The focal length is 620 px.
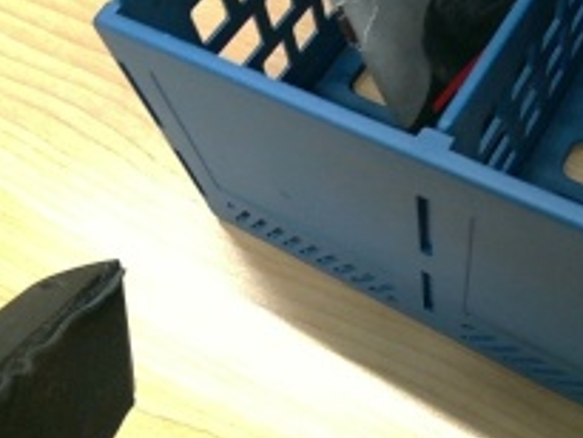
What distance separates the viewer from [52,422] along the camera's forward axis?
72 mm

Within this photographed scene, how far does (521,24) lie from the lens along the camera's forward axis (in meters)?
0.119

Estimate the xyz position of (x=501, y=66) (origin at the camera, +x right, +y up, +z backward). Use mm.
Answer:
(42, 30, -119)

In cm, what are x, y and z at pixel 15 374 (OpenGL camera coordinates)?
(-2.8, -1.6, -6.5)

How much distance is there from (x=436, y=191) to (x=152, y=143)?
0.154 metres

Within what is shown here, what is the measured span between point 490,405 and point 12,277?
0.547 ft

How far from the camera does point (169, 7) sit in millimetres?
157

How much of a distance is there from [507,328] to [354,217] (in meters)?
0.047

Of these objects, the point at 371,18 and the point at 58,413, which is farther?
the point at 371,18

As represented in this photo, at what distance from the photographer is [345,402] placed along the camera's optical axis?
0.584 feet

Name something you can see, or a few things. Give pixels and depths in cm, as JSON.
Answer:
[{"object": "blue plastic slotted file rack", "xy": [547, 274], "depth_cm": 11.3}]

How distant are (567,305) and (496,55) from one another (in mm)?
51

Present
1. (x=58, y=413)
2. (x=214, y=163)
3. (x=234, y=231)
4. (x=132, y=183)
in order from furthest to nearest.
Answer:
(x=132, y=183)
(x=234, y=231)
(x=214, y=163)
(x=58, y=413)

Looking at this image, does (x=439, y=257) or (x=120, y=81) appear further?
(x=120, y=81)

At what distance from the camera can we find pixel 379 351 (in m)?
0.183

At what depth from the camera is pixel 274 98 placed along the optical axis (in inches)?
4.80

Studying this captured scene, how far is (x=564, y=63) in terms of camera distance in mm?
184

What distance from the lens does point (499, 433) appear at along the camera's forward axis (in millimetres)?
164
